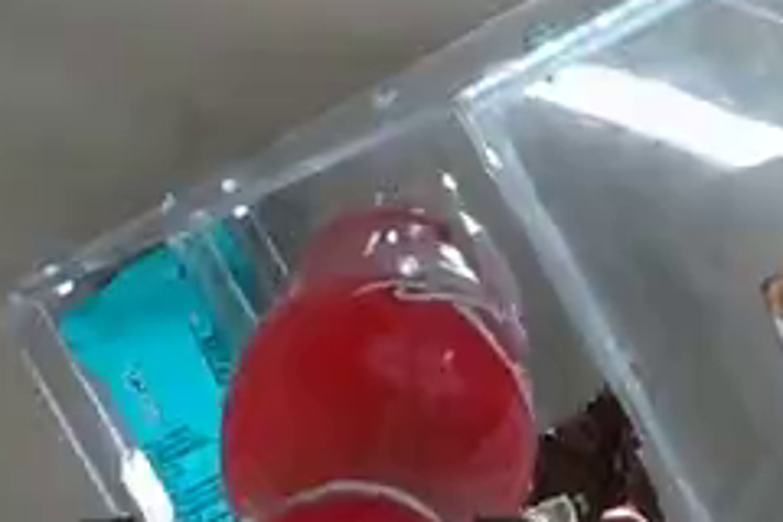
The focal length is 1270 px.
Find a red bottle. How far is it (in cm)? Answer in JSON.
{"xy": [383, 432], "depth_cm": 17.3}
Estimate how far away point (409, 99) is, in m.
0.384
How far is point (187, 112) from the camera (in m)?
0.387
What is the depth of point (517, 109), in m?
0.384
